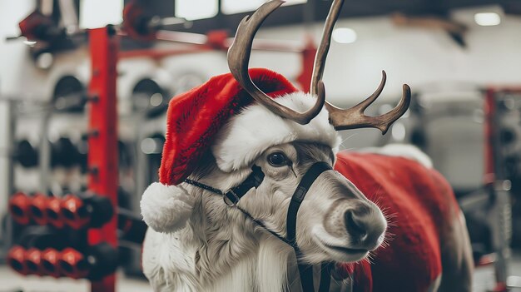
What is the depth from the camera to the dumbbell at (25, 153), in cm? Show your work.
Edges: (26, 139), (26, 167)
Physical size across the line of sight ≈ 21.3 cm
Size in the image = 167 - 139 = 28 px
Focal length ≈ 610 px
Distance from the camera = focal length · physical size / size in the image = 610 · 21.3 / 28 = 464.0 cm
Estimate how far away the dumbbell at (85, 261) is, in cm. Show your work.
Edges: (59, 267), (118, 258)
Physical size across the line of sight ≈ 22.7 cm
Size in the image = √((118 - 59)² + (267 - 258)²) = 60 px
Distance from the camera = focal length · physical size / size in the image = 610 · 22.7 / 60 = 230.8 cm
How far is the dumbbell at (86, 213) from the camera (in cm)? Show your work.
Edges: (60, 211), (113, 211)
Physical size across the line of sight ≈ 19.9 cm
Size in the image = 113 - 60 = 53 px
Distance from the camera = focal length · physical size / size in the image = 610 · 19.9 / 53 = 229.0 cm
